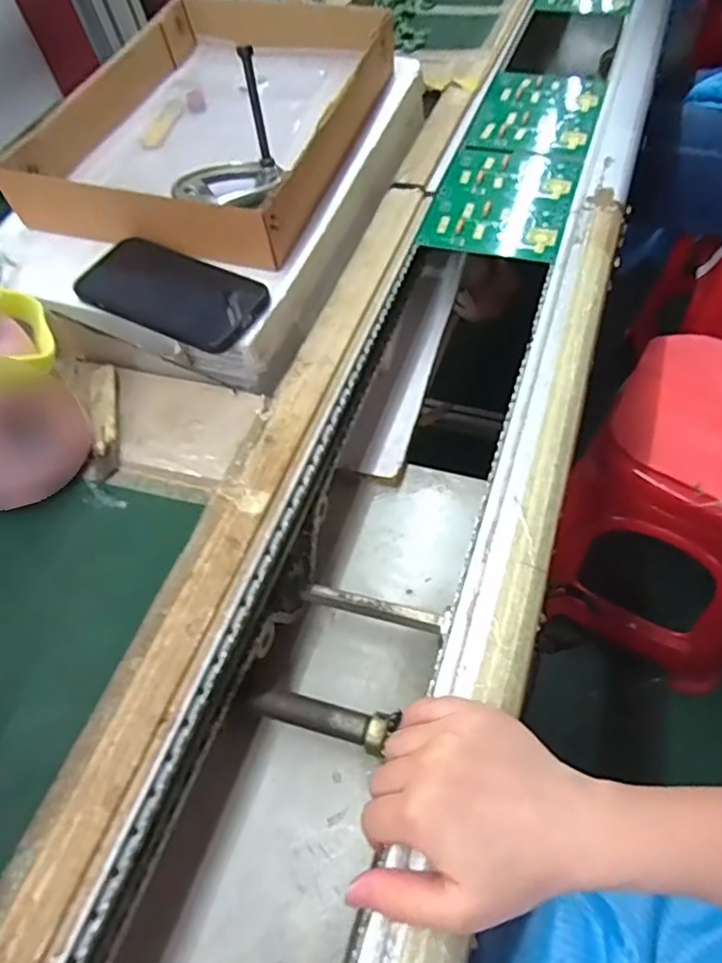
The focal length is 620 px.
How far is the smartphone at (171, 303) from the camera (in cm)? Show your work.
Opposite edges: (91, 266), (252, 325)
True size across the view: about 13.7 cm
Apparent size = sqrt((252 - 91)^2 + (325 - 266)^2) = 171 px
Distance = focal length * true size / apparent size = 620 * 13.7 / 171 = 49.7 cm
